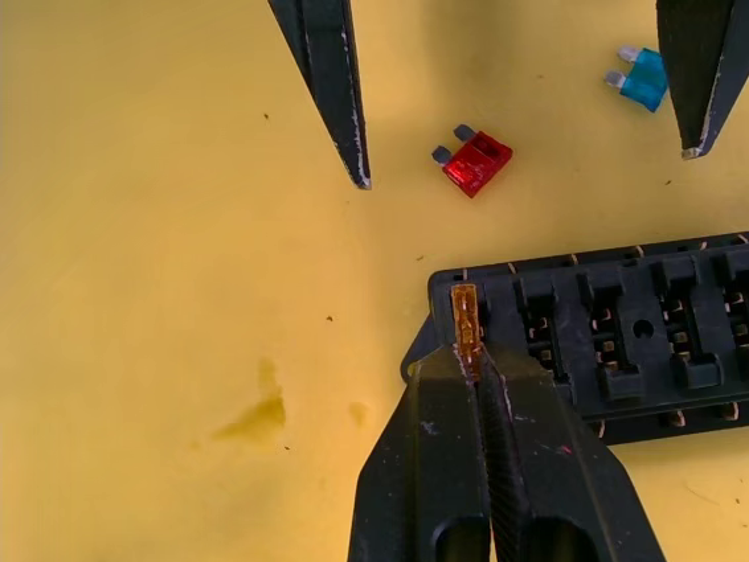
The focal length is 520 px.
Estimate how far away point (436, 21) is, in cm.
17.3
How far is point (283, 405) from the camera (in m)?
0.148
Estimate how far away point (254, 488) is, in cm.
14.4
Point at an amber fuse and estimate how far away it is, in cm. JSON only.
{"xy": [463, 319], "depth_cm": 11.3}
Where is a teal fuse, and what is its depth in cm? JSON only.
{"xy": [645, 76], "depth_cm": 16.1}
